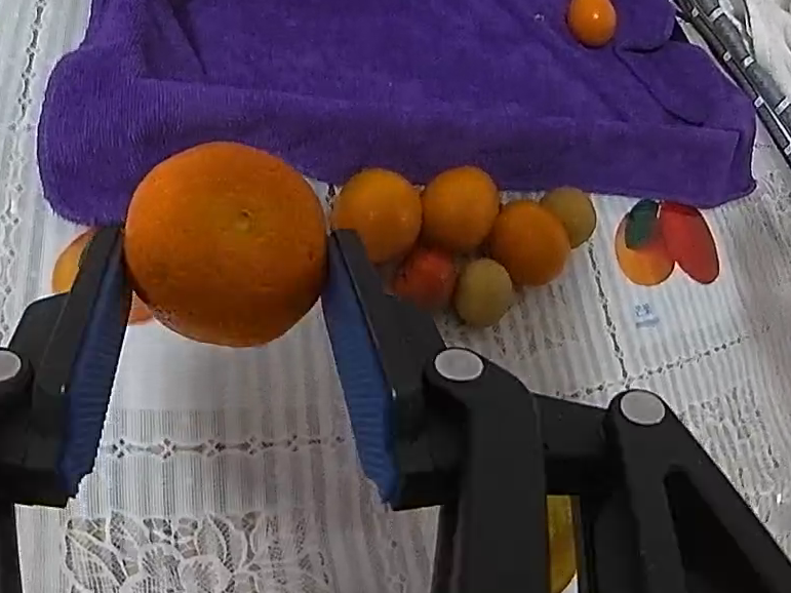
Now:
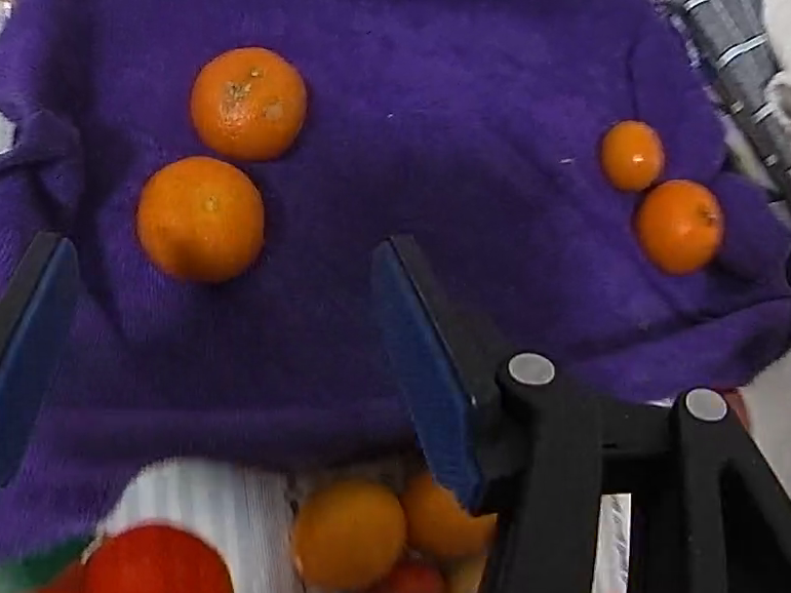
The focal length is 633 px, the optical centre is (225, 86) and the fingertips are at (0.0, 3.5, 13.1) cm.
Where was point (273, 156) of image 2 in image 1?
out of view
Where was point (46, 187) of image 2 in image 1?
out of view
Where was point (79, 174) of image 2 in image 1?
out of view
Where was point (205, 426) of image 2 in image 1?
[275, 95]
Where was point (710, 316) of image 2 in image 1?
[662, 133]
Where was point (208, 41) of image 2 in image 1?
out of view
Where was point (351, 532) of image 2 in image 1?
[381, 200]
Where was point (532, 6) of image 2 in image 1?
out of view
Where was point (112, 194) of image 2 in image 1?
out of view
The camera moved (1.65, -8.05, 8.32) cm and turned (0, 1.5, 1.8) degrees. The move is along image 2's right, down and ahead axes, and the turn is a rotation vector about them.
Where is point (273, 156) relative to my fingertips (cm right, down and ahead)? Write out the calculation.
Same point in image 1: out of view, so can't triangulate
Estimated depth ≈ 22.6 cm
Right of the camera = (x − centre x) × depth / focal length = (273 − 225) × 22.6 / 633 = 1.7 cm
Down from the camera = (y − centre y) × depth / focal length = (156 − 86) × 22.6 / 633 = 2.5 cm
From the fingertips = (right, down, depth) − fingertips = (1.7, 2.5, 22.6) − (0.0, 3.5, 13.1) = (1.7, -1.0, 9.5) cm
Between the fingers? no
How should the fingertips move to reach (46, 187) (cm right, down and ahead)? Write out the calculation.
Same point in image 1: out of view, so can't triangulate
Estimated depth ≈ 18.4 cm
Right of the camera ≈ -5.4 cm
Down from the camera ≈ 3.0 cm
From the fingertips = (right, down, depth) − fingertips = (-5.4, 3.0, 18.4) − (0.0, 3.5, 13.1) = (-5.4, -0.5, 5.3) cm
Between the fingers? no
